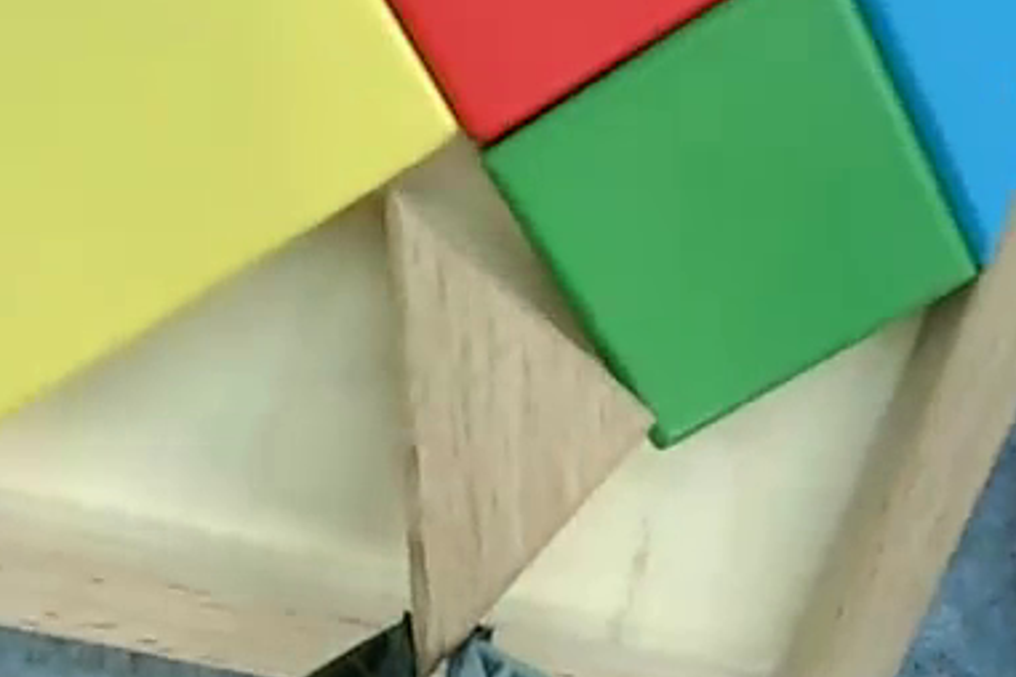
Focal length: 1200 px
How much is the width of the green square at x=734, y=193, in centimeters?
3.5 centimeters.
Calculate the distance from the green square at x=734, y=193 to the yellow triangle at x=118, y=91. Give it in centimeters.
5.8 centimeters.
